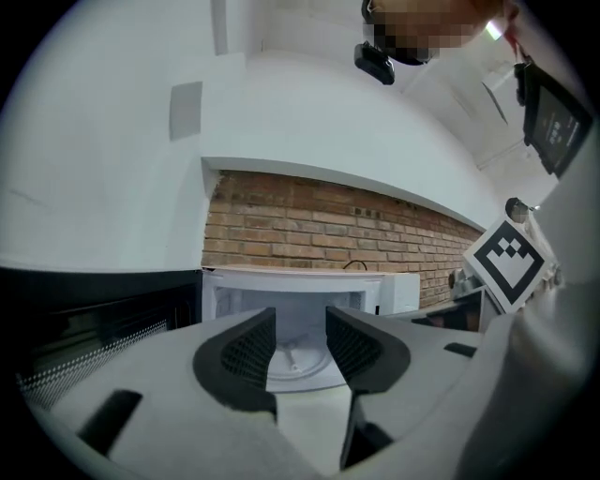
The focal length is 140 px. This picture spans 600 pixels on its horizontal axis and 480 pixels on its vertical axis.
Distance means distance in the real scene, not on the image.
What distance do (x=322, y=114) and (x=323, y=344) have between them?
0.959 m

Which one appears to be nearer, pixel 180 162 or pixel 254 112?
pixel 180 162

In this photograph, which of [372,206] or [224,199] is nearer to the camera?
[224,199]

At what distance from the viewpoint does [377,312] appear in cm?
24.9

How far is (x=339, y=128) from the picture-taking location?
583 mm

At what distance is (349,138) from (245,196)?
1.875ft

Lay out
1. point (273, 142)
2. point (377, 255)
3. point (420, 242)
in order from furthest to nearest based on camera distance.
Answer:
point (420, 242) → point (377, 255) → point (273, 142)

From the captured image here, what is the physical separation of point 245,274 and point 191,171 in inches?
19.12

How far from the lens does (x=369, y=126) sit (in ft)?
2.087

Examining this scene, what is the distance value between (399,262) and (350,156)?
2.087ft

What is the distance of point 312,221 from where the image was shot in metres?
0.653

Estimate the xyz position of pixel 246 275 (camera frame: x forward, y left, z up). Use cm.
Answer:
(21.9, 8.8, -6.1)

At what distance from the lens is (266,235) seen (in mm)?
601

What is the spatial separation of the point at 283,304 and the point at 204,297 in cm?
32.8

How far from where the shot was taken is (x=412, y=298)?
230 millimetres

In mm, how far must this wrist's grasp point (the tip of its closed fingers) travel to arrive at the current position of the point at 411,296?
255

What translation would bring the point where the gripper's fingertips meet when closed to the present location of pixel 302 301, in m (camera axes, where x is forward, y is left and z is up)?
(0.383, -0.001, -0.179)

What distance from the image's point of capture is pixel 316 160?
53.6 cm

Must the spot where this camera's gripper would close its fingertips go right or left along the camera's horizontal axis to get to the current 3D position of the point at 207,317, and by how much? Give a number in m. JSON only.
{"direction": "left", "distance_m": 0.162}

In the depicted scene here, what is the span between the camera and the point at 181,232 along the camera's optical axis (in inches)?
16.04

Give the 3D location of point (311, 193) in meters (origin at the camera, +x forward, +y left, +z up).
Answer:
(0.679, -0.059, 0.221)

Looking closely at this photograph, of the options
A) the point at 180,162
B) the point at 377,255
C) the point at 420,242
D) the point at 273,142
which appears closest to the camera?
the point at 180,162

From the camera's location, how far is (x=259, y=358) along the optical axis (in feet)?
0.239

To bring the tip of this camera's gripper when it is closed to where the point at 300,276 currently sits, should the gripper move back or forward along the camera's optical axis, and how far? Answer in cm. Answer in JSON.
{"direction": "forward", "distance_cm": 12.4}

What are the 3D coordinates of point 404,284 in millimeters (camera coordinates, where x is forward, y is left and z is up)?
(232, -204, -90)

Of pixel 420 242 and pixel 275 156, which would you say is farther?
pixel 420 242

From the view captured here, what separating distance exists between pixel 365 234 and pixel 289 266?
16.57 inches
